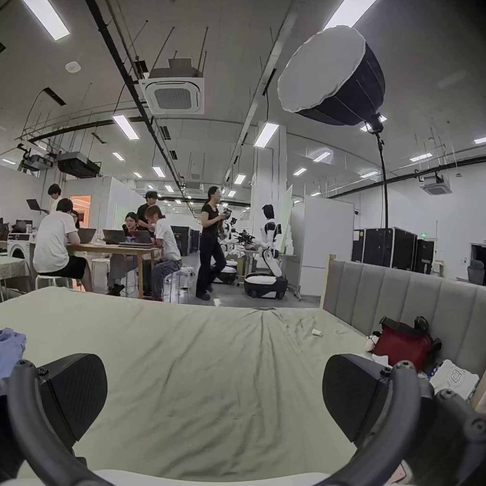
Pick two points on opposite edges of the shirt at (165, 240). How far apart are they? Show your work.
Real size ≈ 54.7 cm
Edges: (158, 219), (173, 260)
Size in pixels = sqrt((173 - 158)^2 + (260 - 219)^2) = 44 px
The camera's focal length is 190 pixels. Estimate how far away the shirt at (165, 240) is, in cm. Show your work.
Distance from the camera = focal length * real size / size in pixels = 190 * 54.7 / 44 = 236.2 cm
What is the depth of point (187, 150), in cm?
702.9
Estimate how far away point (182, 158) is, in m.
7.443
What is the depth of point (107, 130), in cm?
525.5
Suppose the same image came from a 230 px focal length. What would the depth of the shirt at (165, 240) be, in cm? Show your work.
Distance from the camera = focal length * real size / size in pixels = 230 * 54.7 / 44 = 285.9 cm
